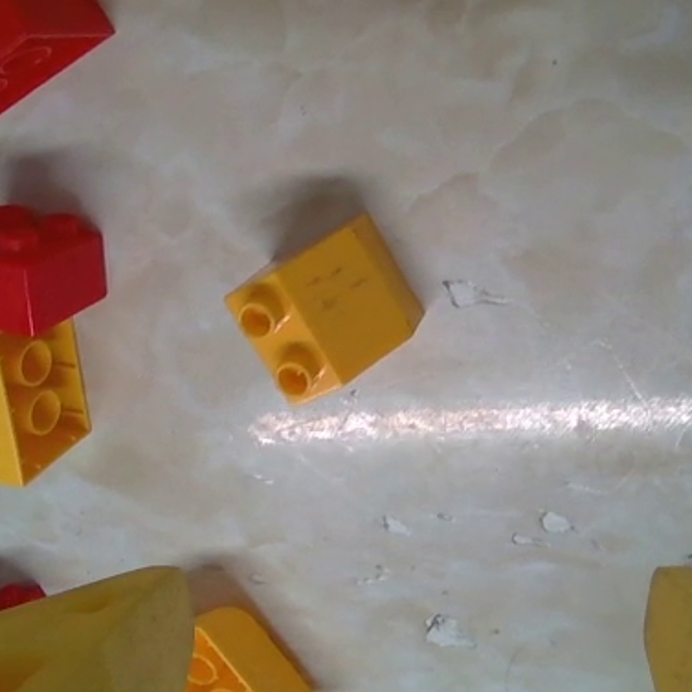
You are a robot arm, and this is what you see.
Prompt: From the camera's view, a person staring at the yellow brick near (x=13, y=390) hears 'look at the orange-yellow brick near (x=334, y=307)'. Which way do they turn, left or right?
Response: right

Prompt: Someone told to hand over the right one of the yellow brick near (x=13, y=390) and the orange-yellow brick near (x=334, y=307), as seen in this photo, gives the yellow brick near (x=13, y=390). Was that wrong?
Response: yes

